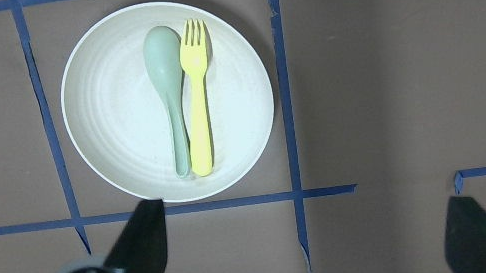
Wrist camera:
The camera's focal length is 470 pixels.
Relative to the gripper, the fork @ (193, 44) is on the left.
In the pointing direction, the distance still to close between the jaws and the plate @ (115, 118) is 30 centimetres.
Counting only the direction the gripper points, the fork is ahead of the jaw tips by 28 centimetres.
For alignment with the plate, the direction of travel is left.
